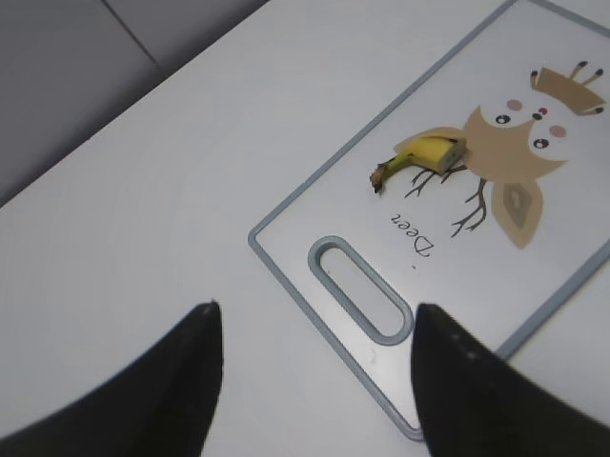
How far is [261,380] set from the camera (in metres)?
0.395

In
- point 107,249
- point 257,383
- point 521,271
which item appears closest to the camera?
point 521,271

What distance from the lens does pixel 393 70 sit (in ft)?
1.574

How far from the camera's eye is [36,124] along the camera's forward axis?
1.836 ft

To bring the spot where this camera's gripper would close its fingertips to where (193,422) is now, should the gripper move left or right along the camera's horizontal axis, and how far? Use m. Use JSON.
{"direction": "left", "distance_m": 0.026}

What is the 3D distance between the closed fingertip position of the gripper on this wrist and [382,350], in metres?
0.266

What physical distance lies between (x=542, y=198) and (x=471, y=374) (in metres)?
0.338

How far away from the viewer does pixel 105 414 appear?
2.86 inches

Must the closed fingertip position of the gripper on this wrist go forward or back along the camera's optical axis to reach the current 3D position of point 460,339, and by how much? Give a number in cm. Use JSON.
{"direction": "back", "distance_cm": 2.5}

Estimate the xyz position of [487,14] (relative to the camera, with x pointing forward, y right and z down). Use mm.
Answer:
(471, 179, -200)

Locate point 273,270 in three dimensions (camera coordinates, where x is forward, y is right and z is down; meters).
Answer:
(0.429, -0.032, 0.052)

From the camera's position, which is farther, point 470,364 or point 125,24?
point 125,24

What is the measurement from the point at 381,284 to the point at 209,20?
41.9 cm

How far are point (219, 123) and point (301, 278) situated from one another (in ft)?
0.715

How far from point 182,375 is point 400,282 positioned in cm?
31.3

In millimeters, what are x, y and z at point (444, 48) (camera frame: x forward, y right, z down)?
(470, 137, -167)

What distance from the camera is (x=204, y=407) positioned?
104mm

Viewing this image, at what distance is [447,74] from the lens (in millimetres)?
456

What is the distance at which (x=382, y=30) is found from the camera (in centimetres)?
50.7

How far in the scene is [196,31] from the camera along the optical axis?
60.3cm

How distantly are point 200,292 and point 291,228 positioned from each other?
10.7cm

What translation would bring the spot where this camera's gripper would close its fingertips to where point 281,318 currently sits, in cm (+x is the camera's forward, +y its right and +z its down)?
(29.1, -2.5, 5.9)

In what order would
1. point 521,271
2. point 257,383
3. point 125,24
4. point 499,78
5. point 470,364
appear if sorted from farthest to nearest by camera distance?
point 125,24 > point 499,78 > point 257,383 > point 521,271 > point 470,364

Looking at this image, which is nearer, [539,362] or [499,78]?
[539,362]

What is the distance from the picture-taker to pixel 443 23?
0.483 m

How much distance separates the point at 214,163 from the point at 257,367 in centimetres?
22.4

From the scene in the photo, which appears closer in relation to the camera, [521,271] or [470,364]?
[470,364]
